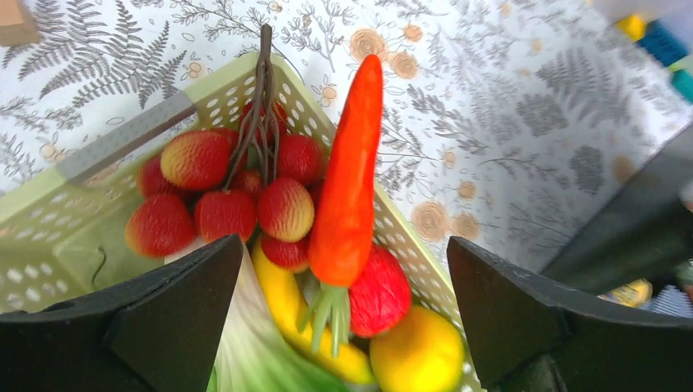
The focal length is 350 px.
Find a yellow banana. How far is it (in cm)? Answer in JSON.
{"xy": [279, 290], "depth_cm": 25.7}
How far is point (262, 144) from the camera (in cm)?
24.3
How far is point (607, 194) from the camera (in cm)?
42.7
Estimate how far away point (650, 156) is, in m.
0.459
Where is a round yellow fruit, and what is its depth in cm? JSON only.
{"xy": [417, 353], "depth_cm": 25.3}
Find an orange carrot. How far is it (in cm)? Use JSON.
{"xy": [347, 180], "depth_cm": 21.5}
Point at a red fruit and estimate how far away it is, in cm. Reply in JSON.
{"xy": [380, 290], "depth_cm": 25.0}
